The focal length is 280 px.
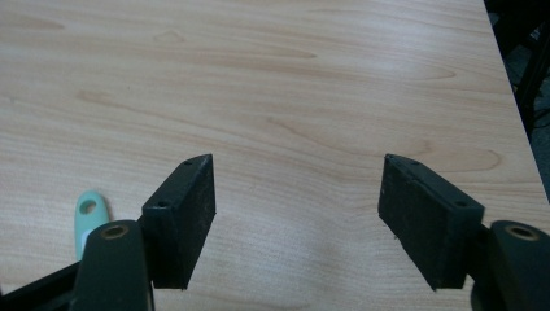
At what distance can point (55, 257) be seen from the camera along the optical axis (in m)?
0.130

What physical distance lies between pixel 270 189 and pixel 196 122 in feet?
0.196

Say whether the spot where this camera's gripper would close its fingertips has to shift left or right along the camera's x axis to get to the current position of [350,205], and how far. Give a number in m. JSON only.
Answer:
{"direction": "right", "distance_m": 0.032}

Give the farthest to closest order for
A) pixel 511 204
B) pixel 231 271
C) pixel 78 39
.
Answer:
pixel 78 39, pixel 511 204, pixel 231 271

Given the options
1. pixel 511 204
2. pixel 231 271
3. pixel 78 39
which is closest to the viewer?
pixel 231 271

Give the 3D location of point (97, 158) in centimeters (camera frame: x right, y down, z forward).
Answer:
(-9.6, 0.1, 15.2)

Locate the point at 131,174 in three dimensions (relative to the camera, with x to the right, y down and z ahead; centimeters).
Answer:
(-7.6, 1.0, 15.0)

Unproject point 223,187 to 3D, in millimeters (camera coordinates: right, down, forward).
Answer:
(-26, 16, 149)

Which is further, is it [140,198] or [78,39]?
[78,39]

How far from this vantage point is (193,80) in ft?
0.588

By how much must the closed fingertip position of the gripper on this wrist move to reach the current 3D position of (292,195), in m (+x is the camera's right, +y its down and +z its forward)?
(0.001, 0.012, 0.037)

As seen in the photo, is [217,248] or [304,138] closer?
[217,248]

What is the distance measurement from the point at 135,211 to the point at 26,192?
57 millimetres

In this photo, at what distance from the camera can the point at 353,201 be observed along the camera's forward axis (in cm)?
15.0

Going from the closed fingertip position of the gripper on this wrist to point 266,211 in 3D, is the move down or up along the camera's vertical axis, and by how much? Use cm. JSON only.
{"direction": "down", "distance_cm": 2.0}

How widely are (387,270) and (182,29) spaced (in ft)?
0.652

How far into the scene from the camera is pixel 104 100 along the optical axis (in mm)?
169

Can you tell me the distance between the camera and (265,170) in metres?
0.155

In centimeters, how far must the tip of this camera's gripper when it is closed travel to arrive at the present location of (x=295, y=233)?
4.2

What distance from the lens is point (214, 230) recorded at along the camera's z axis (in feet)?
0.458

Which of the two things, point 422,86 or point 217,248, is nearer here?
point 217,248

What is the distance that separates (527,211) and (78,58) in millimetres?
284

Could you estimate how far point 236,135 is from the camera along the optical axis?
16.3cm

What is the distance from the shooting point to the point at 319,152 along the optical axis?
16.2 cm

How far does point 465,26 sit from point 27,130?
30.8 cm

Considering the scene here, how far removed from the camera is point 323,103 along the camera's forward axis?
0.178m

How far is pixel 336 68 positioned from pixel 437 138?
78 mm
